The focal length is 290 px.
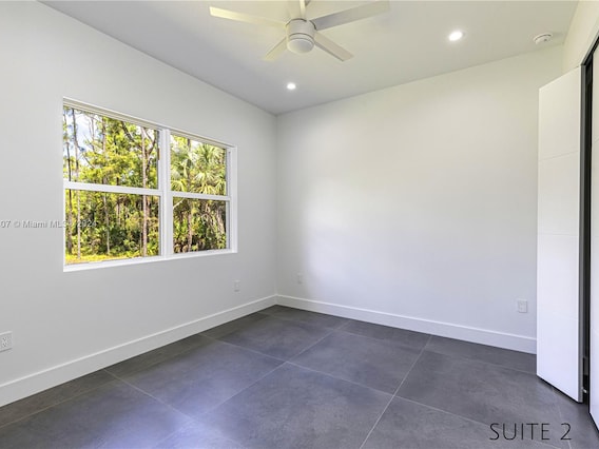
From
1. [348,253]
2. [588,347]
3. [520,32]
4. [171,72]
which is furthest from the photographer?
[348,253]

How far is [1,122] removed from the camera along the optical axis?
6.49 ft

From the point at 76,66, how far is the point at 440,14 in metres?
2.90

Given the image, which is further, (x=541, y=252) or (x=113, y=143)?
(x=113, y=143)

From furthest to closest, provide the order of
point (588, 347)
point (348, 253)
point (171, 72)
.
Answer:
1. point (348, 253)
2. point (171, 72)
3. point (588, 347)

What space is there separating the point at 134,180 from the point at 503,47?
367cm

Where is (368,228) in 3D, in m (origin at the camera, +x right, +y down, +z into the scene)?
(0.87, 0.05, 3.64)

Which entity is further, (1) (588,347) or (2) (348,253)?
(2) (348,253)

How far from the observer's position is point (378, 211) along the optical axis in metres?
3.57

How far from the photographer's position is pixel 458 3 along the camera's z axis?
2124 mm

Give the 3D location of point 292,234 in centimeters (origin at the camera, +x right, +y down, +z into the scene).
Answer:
(-10, 15, 433)

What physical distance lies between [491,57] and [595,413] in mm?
2953

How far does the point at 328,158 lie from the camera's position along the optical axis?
396cm

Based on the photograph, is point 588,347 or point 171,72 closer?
point 588,347

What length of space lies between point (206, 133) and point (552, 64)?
3.50 metres

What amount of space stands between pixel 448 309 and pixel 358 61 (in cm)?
276

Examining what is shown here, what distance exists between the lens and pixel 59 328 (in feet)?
7.35

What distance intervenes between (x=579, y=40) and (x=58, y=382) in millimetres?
4570

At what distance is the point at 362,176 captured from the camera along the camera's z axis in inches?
145

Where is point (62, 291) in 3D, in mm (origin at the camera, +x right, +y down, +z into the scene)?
(-1841, 521, 2265)

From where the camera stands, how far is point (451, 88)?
3.10 metres

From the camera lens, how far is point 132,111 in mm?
2718

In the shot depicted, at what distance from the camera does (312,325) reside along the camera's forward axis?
3549 millimetres
